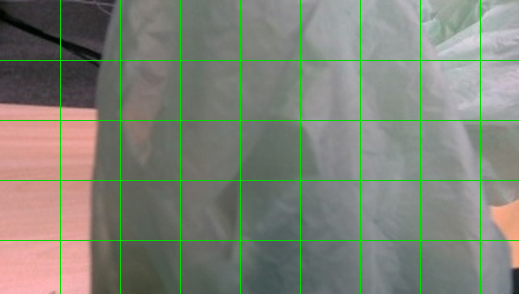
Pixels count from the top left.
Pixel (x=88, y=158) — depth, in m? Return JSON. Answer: {"value_m": 0.36}
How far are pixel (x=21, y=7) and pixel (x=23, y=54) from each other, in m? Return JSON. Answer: {"value_m": 0.35}
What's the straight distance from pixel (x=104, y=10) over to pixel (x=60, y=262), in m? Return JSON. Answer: {"value_m": 1.78}
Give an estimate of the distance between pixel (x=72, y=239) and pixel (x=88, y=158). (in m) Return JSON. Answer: {"value_m": 0.09}
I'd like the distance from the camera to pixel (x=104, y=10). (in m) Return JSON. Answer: {"value_m": 1.77}
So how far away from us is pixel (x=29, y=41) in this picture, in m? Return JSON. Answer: {"value_m": 1.42}
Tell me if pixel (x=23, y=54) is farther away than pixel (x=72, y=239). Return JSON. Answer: {"value": true}
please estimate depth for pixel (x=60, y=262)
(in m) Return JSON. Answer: {"value_m": 0.28}
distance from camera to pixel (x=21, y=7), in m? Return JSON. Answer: {"value_m": 1.55}
